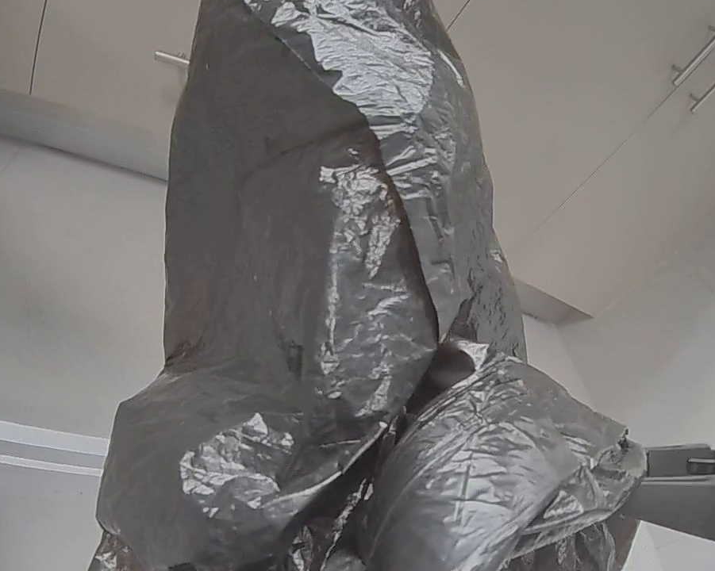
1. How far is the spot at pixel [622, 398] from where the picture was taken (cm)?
87.2 cm
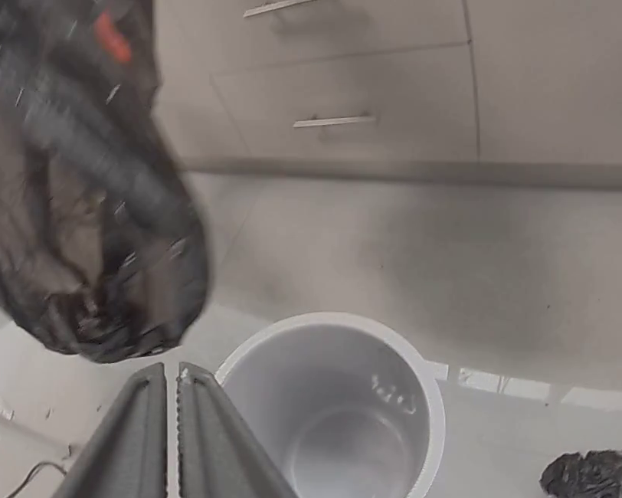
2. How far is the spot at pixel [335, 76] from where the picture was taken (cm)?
61.4 cm
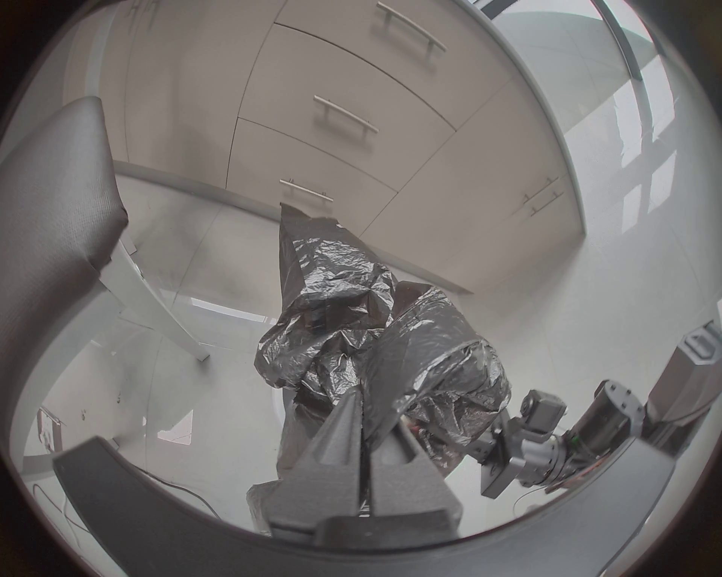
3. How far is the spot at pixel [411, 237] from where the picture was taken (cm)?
66.4 cm
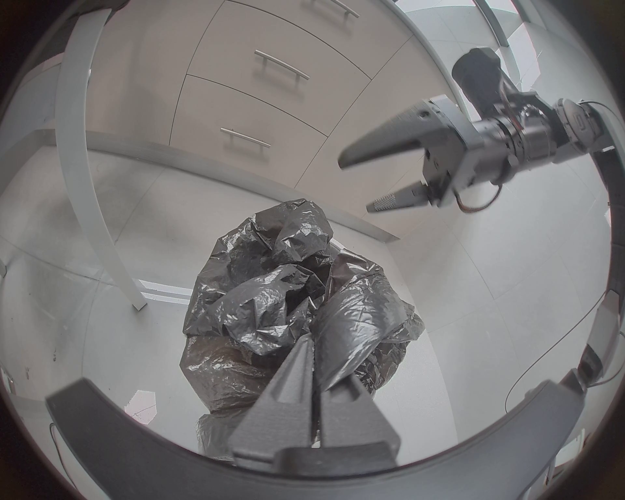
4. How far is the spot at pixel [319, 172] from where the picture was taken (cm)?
57.2 cm
